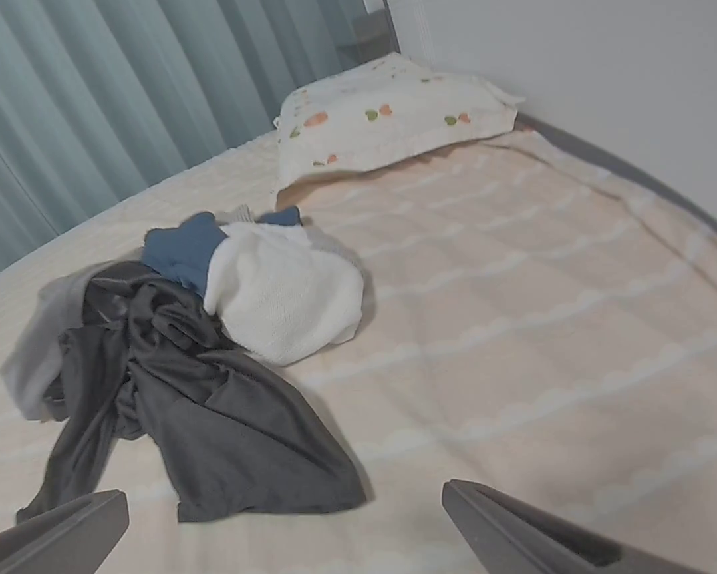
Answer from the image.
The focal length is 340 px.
does point (186, 296) exceed 30in in distance from the camera Answer: No
In this photo, does point (554, 242) lie less than 30in from the point the shot was taken from? Answer: Yes
Depth estimate for point (394, 299), please. I need it in inches. Answer: Approximately 13.3in
Given point (243, 423) and point (84, 283), return the one farther from the camera. Answer: Point (84, 283)
From the camera, how far is point (410, 309)? I need it in inches. Answer: Approximately 12.9in
Measure the straight-line distance from point (243, 423) to point (410, 309). I need it in inches. Answer: Approximately 7.1in
